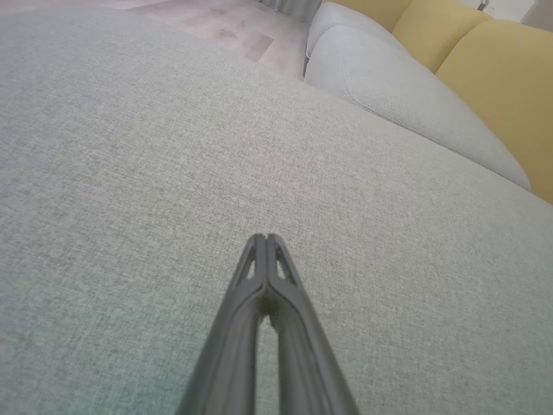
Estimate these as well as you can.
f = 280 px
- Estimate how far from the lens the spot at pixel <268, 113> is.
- The distance between the lens and the spot at pixel <268, 113> is 271 millimetres.
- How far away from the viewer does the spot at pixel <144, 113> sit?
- The spot at pixel <144, 113> appears at a camera distance of 203 millimetres.
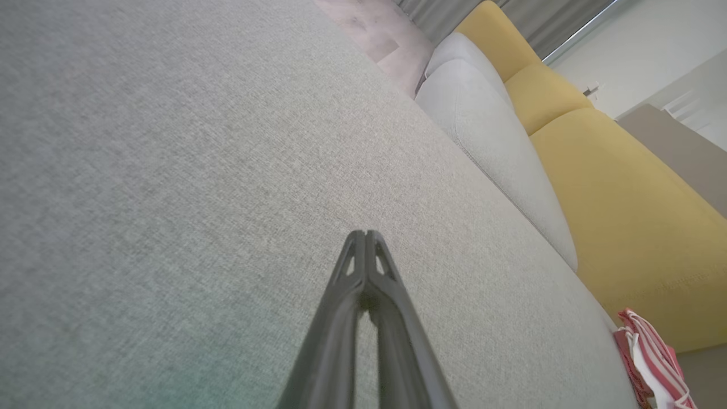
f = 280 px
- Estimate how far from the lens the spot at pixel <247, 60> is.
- The distance between the lens and the spot at pixel <247, 60> is 192 millimetres.
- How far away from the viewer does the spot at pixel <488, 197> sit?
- The spot at pixel <488, 197> appears at a camera distance of 354 millimetres.
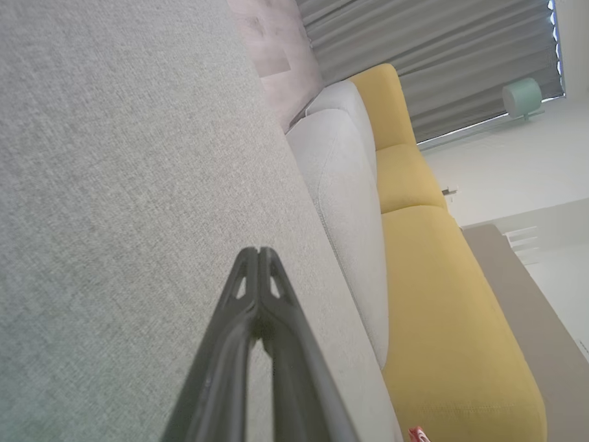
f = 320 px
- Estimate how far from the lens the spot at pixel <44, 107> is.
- The distance between the lens and the spot at pixel <44, 107> is 114 millimetres.
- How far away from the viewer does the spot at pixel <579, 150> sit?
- The spot at pixel <579, 150> appears at a camera distance of 2243 millimetres.
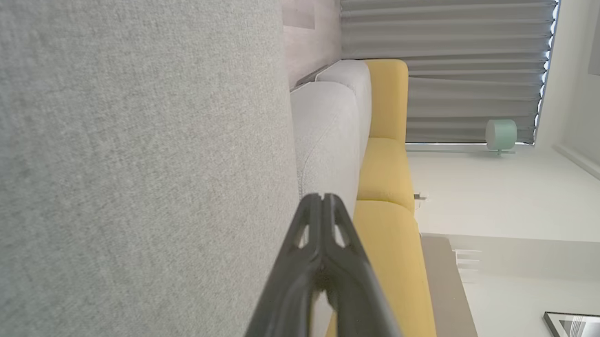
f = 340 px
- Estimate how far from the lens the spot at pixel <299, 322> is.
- The distance between the lens and the spot at pixel <299, 322> is 64 millimetres.
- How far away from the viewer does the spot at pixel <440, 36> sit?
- The spot at pixel <440, 36> appears at a camera distance of 3331 millimetres.
